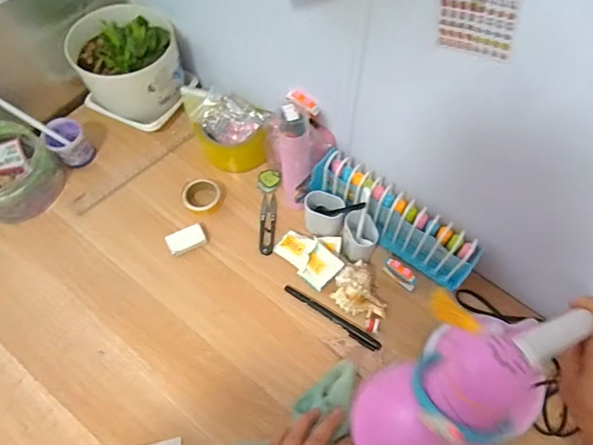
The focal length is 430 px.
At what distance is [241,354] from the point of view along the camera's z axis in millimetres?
524

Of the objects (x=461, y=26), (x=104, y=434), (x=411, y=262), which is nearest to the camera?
(x=461, y=26)

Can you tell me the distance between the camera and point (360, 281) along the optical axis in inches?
20.22

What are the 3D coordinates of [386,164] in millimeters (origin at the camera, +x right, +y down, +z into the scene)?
(117, -74, 547)

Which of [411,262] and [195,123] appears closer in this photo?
[411,262]

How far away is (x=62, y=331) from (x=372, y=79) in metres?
0.472

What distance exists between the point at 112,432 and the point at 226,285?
0.204 m

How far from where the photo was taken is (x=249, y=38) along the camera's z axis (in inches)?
23.36

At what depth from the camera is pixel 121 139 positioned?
0.668 metres

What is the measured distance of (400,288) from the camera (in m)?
0.554

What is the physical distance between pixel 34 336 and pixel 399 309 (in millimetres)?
449

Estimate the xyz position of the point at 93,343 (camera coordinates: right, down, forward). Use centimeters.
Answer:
(-24.4, 14.6, 53.6)

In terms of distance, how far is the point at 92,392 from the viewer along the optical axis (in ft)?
1.674

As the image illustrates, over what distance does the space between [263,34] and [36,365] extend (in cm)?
49.4

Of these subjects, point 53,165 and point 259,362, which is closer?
point 259,362

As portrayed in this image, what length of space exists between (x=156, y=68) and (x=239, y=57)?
112 mm

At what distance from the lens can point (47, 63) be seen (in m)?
0.657

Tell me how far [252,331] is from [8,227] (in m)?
0.365

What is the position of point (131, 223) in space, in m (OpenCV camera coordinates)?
(-0.223, 0.002, 0.605)

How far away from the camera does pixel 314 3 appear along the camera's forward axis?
0.418m

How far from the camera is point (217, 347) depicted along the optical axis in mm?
528

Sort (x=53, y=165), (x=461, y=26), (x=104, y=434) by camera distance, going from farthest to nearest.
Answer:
(x=53, y=165) → (x=104, y=434) → (x=461, y=26)

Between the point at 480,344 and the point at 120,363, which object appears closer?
the point at 480,344
